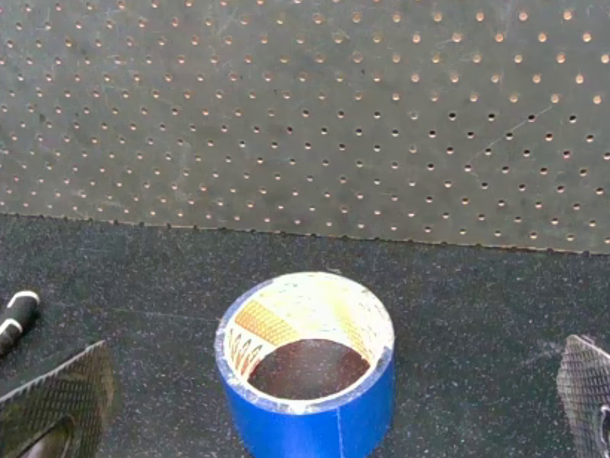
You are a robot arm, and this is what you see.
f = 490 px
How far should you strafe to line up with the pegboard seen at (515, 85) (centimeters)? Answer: 11.0 right
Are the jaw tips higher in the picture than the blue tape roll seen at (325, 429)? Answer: yes
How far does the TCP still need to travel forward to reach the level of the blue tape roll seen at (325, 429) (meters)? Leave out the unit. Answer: 0.066
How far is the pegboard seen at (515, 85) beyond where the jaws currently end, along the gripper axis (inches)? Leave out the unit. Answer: 9.4
